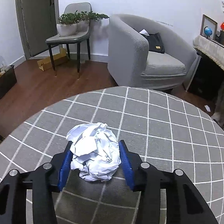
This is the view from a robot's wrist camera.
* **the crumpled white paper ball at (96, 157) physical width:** 42 millimetres
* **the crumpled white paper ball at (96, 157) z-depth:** 95 millimetres
